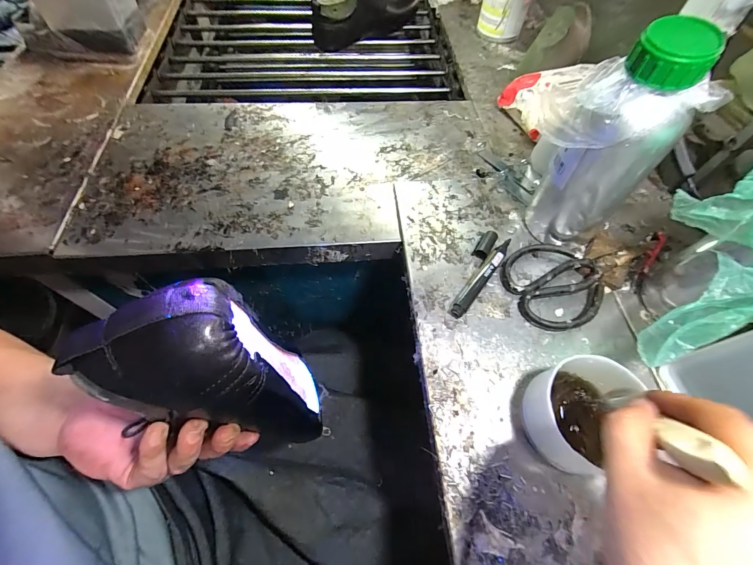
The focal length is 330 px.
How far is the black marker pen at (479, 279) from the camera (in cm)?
38.5
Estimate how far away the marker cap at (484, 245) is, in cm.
40.6
